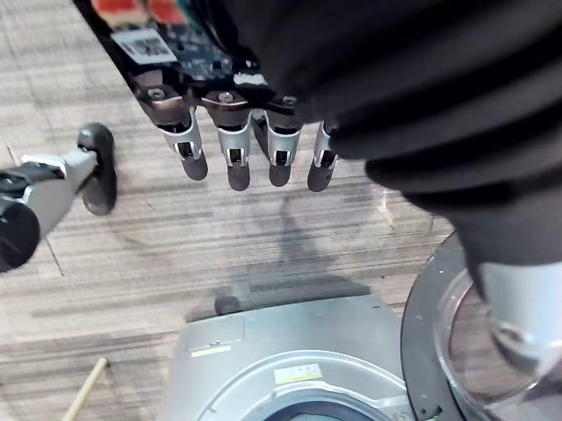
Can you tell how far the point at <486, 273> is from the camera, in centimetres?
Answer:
7.3 cm
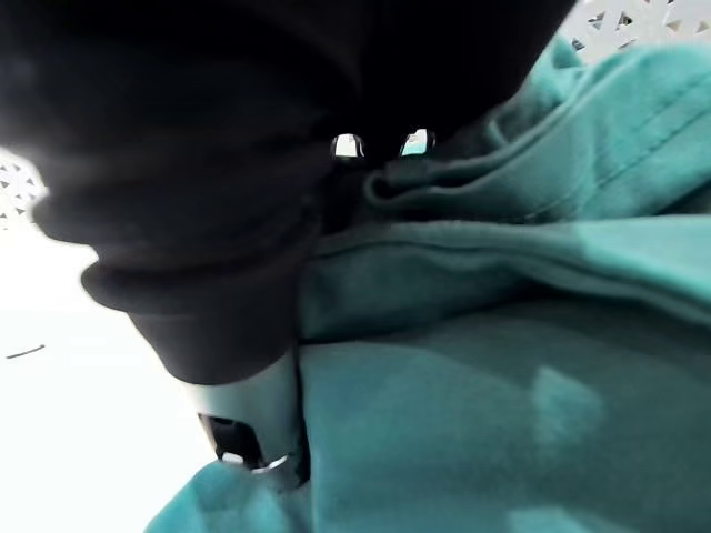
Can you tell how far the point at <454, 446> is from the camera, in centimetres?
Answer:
7.4 cm
